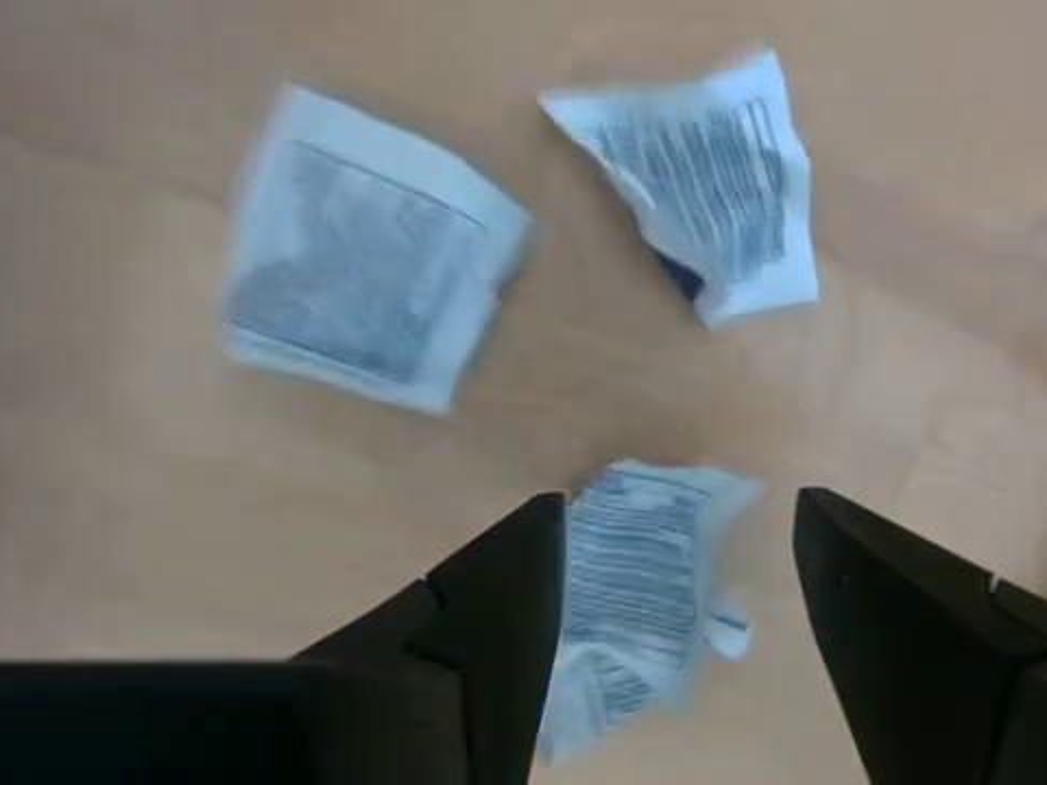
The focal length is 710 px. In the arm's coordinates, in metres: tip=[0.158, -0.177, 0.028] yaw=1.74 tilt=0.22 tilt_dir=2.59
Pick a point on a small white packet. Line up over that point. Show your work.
Small white packet: pixel (696, 149)
Going straight down, the gripper lands at: (632, 453)
Gap right in the image ≈ 0.010 m
Gap up in the image ≈ 0.059 m
Image right, in the arm's axes = (cos(yaw), sin(yaw)) = (cos(1.74), sin(1.74)) = (-0.168, 0.986)
Image up, in the arm's axes = (-sin(yaw), cos(yaw)) = (-0.986, -0.168)
Move = gap right × image right + gap up × image up = 0.010 × (-0.168, 0.986) + 0.059 × (-0.986, -0.168) = (-0.060, 0.000) m
New position = tip + move = (0.158, -0.177) + (-0.060, 0.000) = (0.098, -0.177) m
Length of the move = √((-0.060)² + 0.000²) = 0.060 m
Lined up before moving (within 0.02 m)? 0.060 ≥ 0.02, so no
